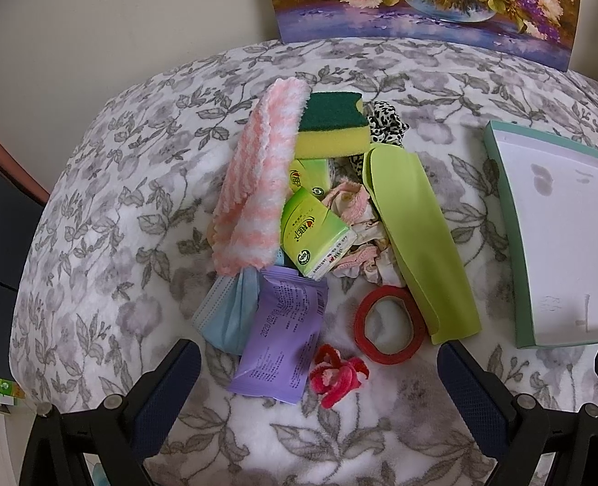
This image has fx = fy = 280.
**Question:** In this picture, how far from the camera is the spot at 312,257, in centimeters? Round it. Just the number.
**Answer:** 19

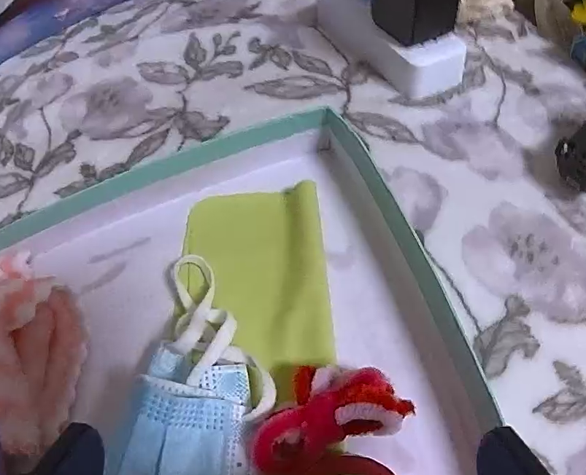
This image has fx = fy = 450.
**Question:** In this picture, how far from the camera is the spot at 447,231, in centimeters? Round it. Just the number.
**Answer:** 21

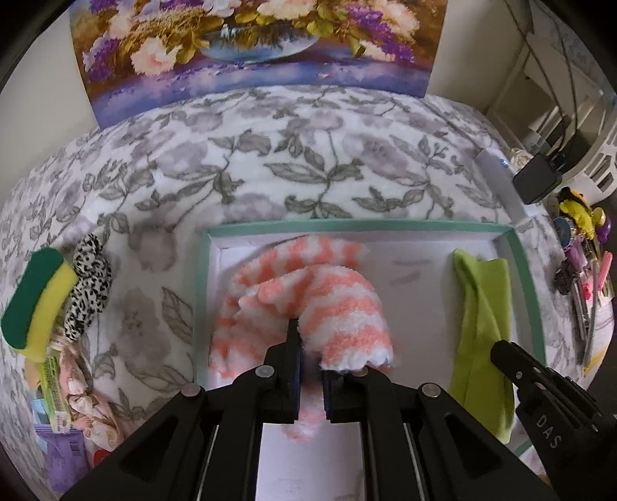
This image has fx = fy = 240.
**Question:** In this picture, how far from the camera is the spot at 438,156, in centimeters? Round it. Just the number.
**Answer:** 24

